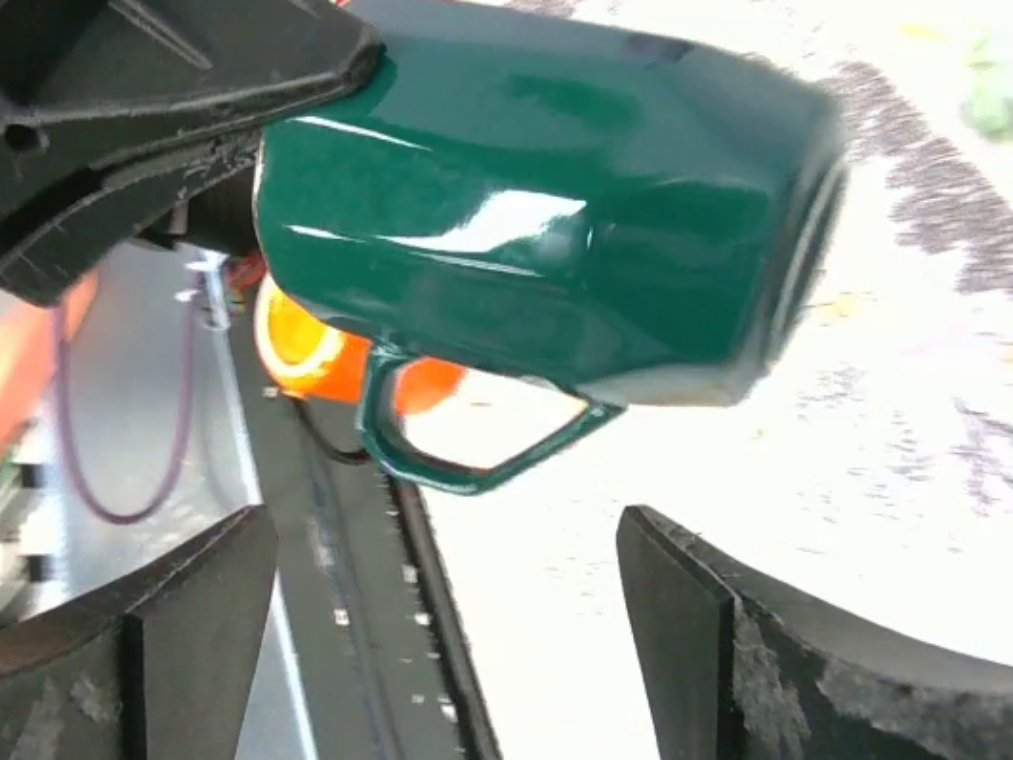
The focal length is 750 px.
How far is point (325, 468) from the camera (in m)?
0.482
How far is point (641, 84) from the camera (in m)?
0.133
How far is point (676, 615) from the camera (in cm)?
11.4
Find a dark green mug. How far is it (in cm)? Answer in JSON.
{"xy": [584, 211], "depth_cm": 13.3}
